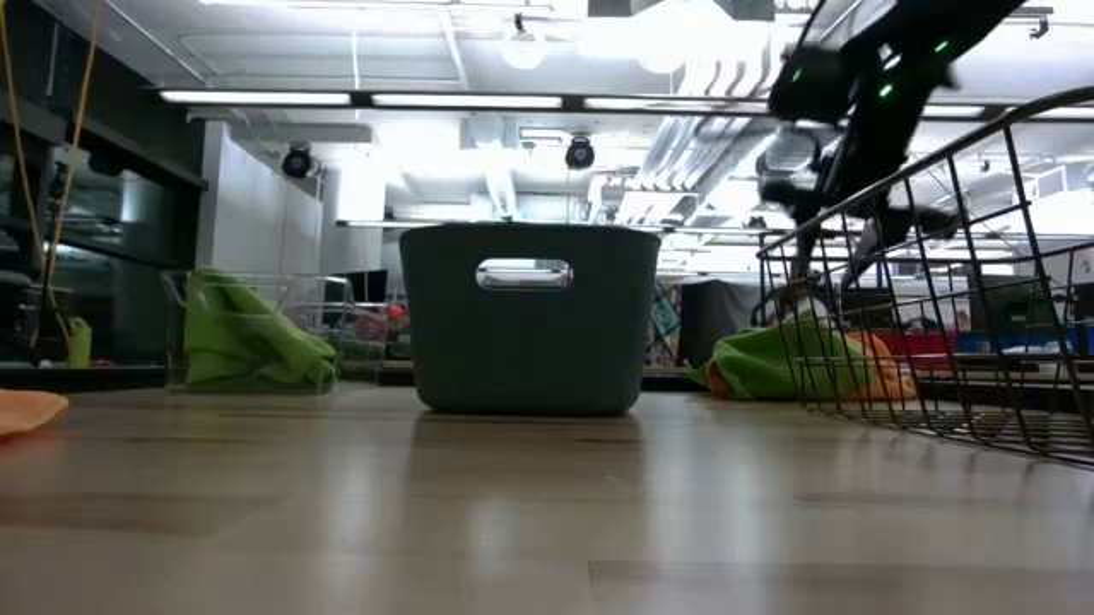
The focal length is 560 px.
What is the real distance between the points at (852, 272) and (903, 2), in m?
0.245
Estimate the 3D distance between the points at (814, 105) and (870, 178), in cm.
8.9
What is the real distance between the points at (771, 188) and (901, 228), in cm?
13.2
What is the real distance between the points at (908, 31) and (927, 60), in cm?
4.2
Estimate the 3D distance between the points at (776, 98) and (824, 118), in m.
0.050
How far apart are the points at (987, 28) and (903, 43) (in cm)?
7.4
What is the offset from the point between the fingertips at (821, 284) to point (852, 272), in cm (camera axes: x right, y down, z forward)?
2.2, -1.1, -1.9
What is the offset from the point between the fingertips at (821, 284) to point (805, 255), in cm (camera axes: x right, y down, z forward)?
-2.8, -2.9, -2.4
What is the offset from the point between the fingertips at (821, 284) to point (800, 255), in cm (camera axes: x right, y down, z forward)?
-3.2, -2.9, -2.3
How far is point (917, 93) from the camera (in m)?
0.484
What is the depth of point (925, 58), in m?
0.497
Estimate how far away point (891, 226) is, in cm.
54.4
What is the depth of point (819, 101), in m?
0.531
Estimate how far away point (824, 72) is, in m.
0.528
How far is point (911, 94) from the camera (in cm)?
48.5
